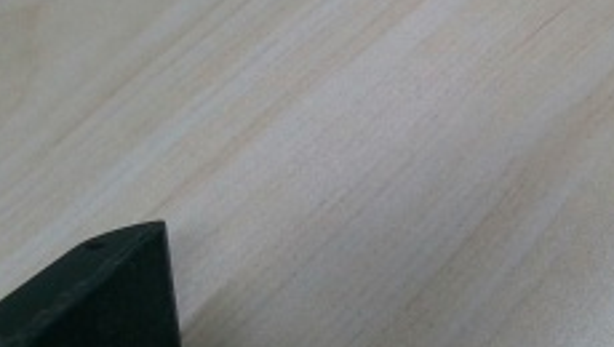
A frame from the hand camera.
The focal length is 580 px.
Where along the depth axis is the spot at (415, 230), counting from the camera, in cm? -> 10.6cm
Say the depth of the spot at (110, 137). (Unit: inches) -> 5.0in
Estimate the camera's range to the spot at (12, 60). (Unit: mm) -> 141mm
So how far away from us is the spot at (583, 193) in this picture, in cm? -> 10.4cm
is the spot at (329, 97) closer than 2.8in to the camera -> No
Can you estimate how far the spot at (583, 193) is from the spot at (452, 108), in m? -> 0.032m
